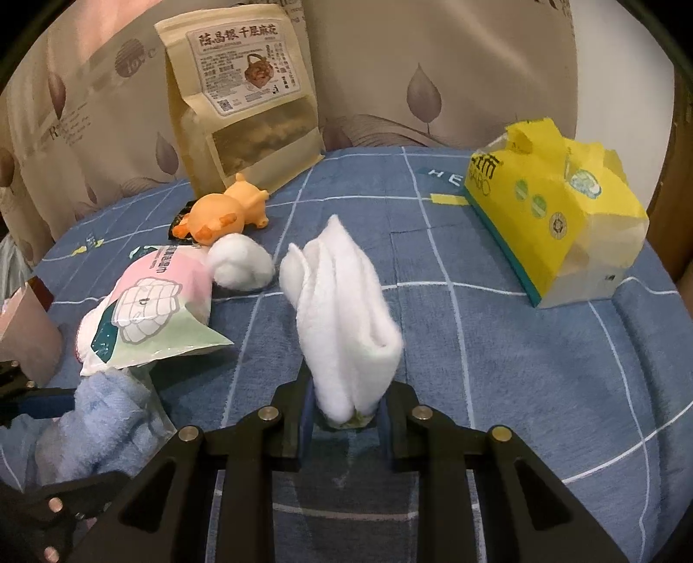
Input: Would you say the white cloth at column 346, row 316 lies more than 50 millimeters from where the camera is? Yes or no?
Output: yes
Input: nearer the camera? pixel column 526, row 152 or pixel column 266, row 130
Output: pixel column 526, row 152
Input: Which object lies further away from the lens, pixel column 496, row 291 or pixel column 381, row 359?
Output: pixel column 496, row 291
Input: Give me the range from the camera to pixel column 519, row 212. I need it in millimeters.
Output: 150
